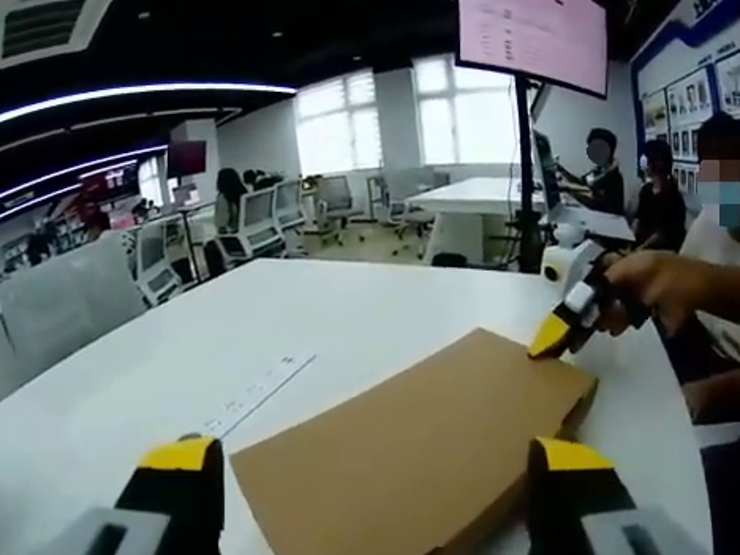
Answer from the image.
Input: What depth would a depth sensor at the camera report for point 487,546? A rough figure will do.
Output: approximately 197 millimetres
Input: What depth would a depth sensor at the camera report for point 258,252? A rough figure will do.
Output: approximately 2939 millimetres
Input: What depth would a depth sensor at the camera report for point 359,127? A rough figure will do.
Output: approximately 5061 millimetres
Input: What depth would a depth sensor at the camera report for point 364,245? A rough figure will do.
Output: approximately 4199 millimetres
Input: What depth would a depth sensor at the camera report for point 106,291? A rough figure will do.
Output: approximately 736 millimetres
Input: What depth would a depth sensor at the camera report for point 242,441? A rough figure will do.
Output: approximately 343 millimetres
Input: Estimate depth: point 354,476. A rough figure will do.
Output: approximately 199 millimetres
Input: Judging from the image, how far is point 242,441 from point 364,245? A rough figure will do.
Output: approximately 3902 millimetres
